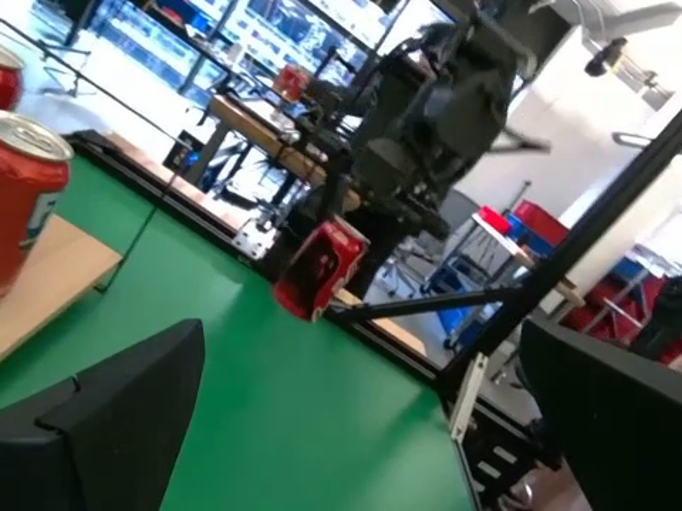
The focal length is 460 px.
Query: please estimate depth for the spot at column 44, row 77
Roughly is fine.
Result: around 3.19 metres
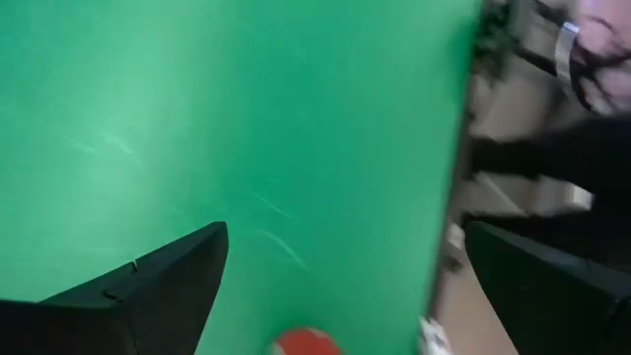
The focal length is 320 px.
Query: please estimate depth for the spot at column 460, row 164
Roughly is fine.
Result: around 0.34 metres
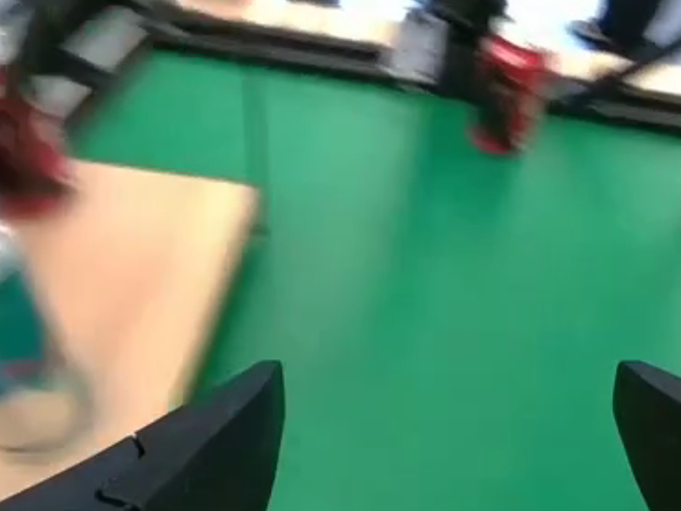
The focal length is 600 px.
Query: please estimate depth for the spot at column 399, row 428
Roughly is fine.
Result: around 0.39 metres
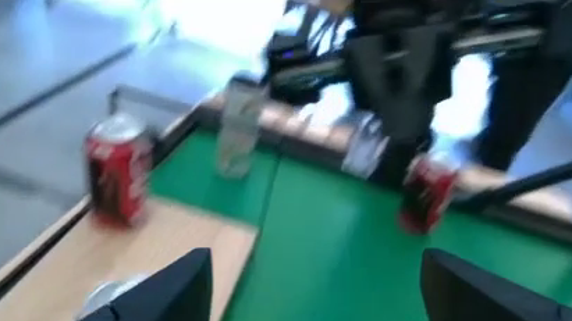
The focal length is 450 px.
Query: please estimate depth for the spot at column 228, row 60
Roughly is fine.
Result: around 3.66 metres
